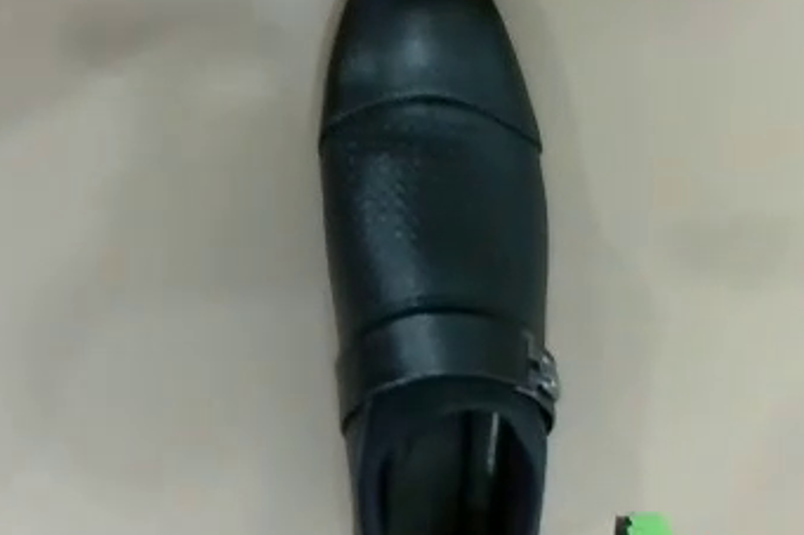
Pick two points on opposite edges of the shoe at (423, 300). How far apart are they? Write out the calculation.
Physical span ≈ 7.8 cm
Opposite edges: (336, 306), (546, 292)
Span in the image = √((546 - 336)² + (306 - 292)²) = 210 px
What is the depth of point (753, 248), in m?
0.368
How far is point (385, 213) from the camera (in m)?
0.293
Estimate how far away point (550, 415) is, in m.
0.302
